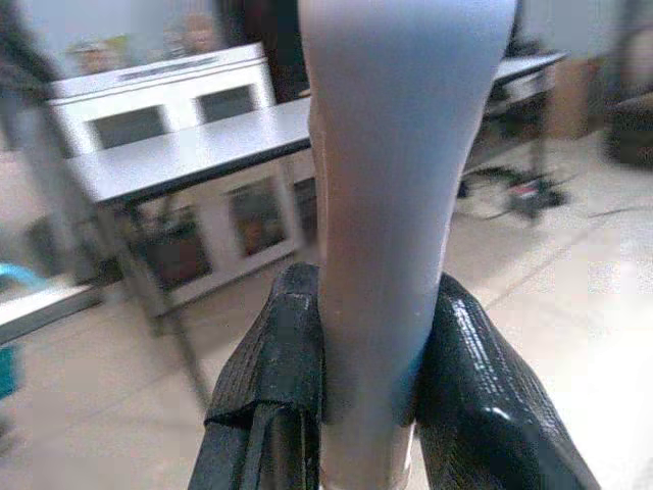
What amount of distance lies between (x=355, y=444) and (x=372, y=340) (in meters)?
0.028

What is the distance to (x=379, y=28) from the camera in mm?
68

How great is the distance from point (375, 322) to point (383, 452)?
3.5cm

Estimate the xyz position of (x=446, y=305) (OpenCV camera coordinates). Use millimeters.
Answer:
(20, 11, 73)

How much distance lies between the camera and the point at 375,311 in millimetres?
64

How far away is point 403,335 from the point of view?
0.067 metres

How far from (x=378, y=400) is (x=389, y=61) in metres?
0.059

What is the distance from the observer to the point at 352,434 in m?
0.080

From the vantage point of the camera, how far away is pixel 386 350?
0.068 metres

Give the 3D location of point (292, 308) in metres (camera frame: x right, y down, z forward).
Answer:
(-0.006, 0.011, 0.069)

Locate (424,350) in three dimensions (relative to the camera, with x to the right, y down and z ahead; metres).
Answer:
(0.016, 0.018, 0.072)

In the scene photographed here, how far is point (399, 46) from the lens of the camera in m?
0.069

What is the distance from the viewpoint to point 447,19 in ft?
0.220

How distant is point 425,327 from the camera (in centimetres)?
6.9

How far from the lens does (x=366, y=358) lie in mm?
69
